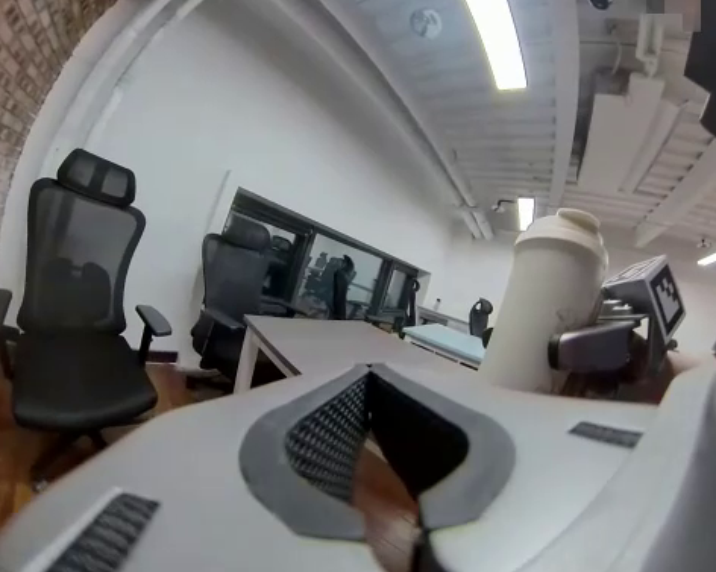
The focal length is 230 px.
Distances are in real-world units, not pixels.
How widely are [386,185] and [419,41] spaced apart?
5.113 feet

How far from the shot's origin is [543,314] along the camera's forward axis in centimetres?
13.8

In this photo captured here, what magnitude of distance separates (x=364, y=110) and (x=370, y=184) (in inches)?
31.59

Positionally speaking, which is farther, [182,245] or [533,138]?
[533,138]

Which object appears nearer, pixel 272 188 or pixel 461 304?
pixel 272 188

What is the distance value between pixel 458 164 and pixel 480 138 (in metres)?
0.552

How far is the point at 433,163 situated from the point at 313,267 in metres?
1.729

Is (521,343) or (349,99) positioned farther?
(349,99)

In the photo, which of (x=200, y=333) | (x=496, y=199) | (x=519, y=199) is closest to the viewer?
(x=200, y=333)

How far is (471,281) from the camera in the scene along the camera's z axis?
4.222 m

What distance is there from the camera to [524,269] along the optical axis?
0.158 m

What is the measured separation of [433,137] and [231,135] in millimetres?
1654

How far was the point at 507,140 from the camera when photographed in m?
1.983

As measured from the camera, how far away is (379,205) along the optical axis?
2.537m

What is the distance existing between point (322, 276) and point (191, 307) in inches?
56.37

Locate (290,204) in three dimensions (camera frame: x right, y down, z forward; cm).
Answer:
(-55.1, -65.2, 172.3)

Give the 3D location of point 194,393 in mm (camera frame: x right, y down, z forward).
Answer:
(-1019, 713, 1250)

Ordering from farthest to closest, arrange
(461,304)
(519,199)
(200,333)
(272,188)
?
(461,304)
(519,199)
(272,188)
(200,333)

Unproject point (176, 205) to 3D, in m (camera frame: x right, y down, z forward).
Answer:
(-1.124, -0.455, 1.139)

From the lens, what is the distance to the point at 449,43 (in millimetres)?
1079

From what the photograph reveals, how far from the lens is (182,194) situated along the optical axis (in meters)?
1.144

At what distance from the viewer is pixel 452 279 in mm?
4420

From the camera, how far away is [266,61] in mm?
1127
